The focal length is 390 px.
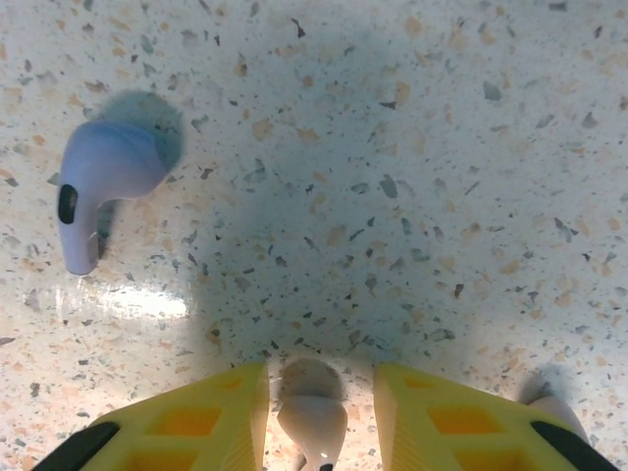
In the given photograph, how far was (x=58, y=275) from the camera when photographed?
0.273ft

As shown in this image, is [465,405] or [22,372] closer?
[465,405]

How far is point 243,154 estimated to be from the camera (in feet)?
0.250

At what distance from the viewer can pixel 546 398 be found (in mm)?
96

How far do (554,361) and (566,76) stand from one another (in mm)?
66

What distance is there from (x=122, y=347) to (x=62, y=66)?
61mm

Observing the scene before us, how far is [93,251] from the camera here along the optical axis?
0.247ft

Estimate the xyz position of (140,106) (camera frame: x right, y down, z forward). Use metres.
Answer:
(-0.033, -0.025, 0.073)

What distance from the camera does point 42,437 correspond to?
97 mm

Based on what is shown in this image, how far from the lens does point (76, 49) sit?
0.069 m

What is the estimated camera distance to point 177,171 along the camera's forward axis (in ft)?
0.252

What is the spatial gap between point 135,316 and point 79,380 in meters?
0.024

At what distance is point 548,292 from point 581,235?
15 mm

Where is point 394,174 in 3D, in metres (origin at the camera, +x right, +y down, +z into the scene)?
(0.016, -0.013, 0.078)

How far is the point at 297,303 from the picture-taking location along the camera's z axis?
0.087 meters

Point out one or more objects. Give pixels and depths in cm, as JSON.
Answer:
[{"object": "purple earbud", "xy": [103, 172], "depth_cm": 6.5}, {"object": "pale pink earbud", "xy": [312, 422], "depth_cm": 8.7}]
